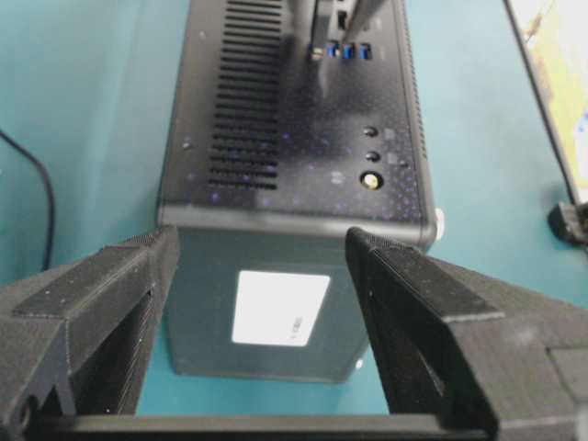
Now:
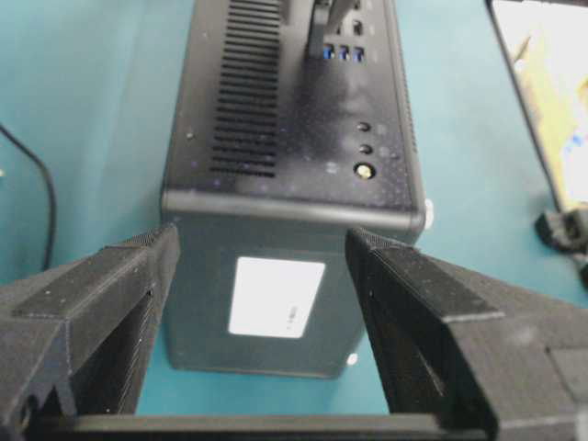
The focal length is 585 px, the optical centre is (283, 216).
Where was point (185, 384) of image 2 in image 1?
[188, 390]
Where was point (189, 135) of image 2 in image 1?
[186, 145]
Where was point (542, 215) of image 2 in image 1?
[556, 207]
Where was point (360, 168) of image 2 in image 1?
[367, 178]
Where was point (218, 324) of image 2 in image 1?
[220, 333]
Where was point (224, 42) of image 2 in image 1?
[223, 42]
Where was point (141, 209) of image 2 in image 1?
[141, 207]
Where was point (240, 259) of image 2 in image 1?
[241, 273]
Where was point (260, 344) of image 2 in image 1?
[264, 351]
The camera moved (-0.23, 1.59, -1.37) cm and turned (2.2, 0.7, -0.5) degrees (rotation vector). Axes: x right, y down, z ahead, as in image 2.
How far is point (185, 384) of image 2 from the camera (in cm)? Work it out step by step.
In image 1: (188, 390)
Lens distortion: small
Corrected for the turn = (188, 390) rotated by (-2.2, -0.7, 0.5) degrees = (178, 414)
Parallax in y = 414 − 384 = 30 px
Pixels from centre = 414 − 216 = 198 px
Depth = (focal length × move down − pixels from centre × move ahead) ÷ parallax = (585 × 1.59 − 198 × (-1.37)) ÷ 30 = (930.15 − (-271.26)) ÷ 30 = 1201.41 ÷ 30 = 40.0 cm
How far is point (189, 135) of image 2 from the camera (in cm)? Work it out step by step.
In image 1: (186, 145)
Lens distortion: small
Corrected for the turn = (186, 145) rotated by (-2.2, -0.7, 0.5) degrees = (180, 167)
Parallax in y = 167 − 135 = 32 px
Pixels from centre = 167 − 216 = -49 px
Depth = (focal length × move down − pixels from centre × move ahead) ÷ parallax = (585 × 1.59 − (-49) × (-1.37)) ÷ 32 = (930.15 − 67.13) ÷ 32 = 863.02 ÷ 32 = 27.0 cm
